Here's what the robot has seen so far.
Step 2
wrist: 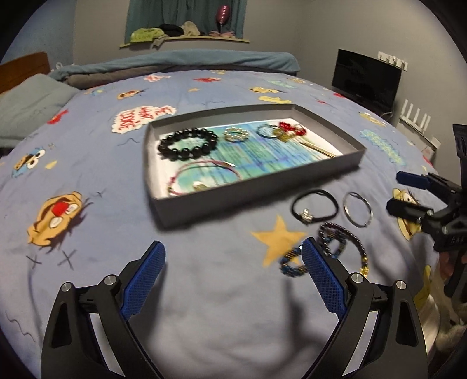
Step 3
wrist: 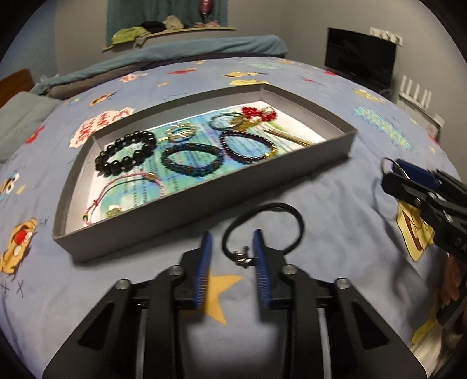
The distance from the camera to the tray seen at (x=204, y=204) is 0.119m.
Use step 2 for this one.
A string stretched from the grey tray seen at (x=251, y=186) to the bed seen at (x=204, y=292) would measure 0.096m.
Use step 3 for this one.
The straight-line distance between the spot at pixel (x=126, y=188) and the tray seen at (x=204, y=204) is 0.095m.
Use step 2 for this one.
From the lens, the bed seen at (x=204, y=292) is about 0.116m away.
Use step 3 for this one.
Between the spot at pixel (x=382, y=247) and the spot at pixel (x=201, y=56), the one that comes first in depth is the spot at pixel (x=382, y=247).
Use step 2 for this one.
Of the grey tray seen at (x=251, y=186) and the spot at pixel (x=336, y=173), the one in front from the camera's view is the grey tray seen at (x=251, y=186).
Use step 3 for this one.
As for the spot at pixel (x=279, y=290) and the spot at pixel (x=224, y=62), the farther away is the spot at pixel (x=224, y=62).
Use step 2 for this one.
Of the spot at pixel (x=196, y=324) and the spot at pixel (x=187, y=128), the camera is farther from the spot at pixel (x=187, y=128).
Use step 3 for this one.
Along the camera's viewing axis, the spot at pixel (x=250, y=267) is 0.109m out.
